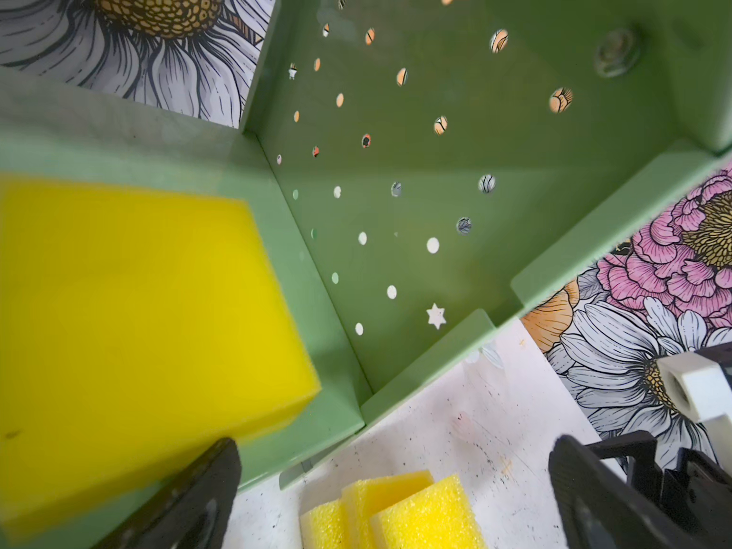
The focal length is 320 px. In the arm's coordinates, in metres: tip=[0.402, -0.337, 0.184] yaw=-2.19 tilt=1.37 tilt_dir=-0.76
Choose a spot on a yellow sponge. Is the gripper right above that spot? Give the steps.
Yellow sponge: at (426, 531)
Going straight down, the gripper lands at: (372, 474)
Offset right in the picture ≈ 0.092 m
Offset up in the picture ≈ 0.014 m (measured parallel to the ground, though from here the point appears below the landing spot)
Picture right, in the arm's axes = (cos(yaw), sin(yaw)) = (cos(-2.19), sin(-2.19)) = (-0.580, -0.814)
Picture up, in the arm's axes = (-sin(yaw), cos(yaw)) = (0.814, -0.580)
Move = offset right × picture right + offset up × picture up = 0.092 × (-0.580, -0.814) + 0.014 × (0.814, -0.580) = (-0.042, -0.083) m
New position = tip + move = (0.402, -0.337) + (-0.042, -0.083) = (0.360, -0.420) m
Distance to move = √((-0.042)² + (-0.083)²) = 0.093 m
Lined up (within 0.02 m)? 0.093 ≥ 0.02, so no
